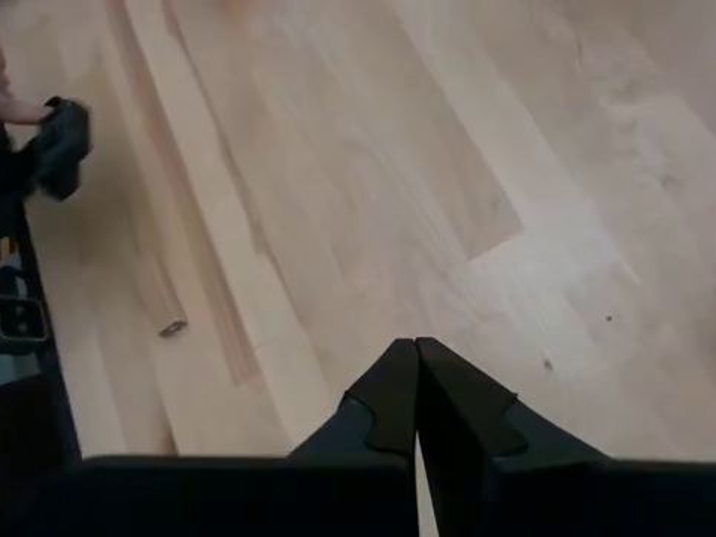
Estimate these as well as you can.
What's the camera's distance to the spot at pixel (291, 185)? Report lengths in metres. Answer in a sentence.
The distance between the lens and the spot at pixel (291, 185) is 0.42 metres.
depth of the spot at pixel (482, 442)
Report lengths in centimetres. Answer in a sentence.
From the viewpoint of this photo, the spot at pixel (482, 442) is 6 centimetres away.
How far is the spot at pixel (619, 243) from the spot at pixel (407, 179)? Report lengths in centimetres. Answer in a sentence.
A straight line from the spot at pixel (619, 243) to the spot at pixel (407, 179) would be 16 centimetres long.
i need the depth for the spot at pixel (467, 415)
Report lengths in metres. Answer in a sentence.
The spot at pixel (467, 415) is at a depth of 0.07 metres.
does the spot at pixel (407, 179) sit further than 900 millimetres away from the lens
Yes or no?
No
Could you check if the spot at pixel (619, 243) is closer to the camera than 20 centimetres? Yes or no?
No
